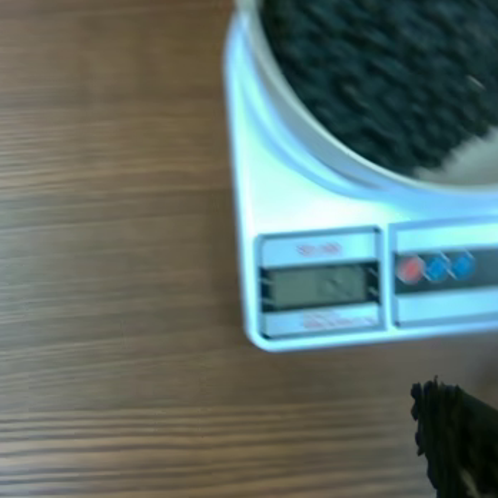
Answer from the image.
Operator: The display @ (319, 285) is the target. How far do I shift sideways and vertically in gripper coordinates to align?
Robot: right by 5.7 cm and down by 5.7 cm
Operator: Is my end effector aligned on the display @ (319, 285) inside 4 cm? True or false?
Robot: false
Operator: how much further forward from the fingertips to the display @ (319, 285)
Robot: roughly 14.0 cm
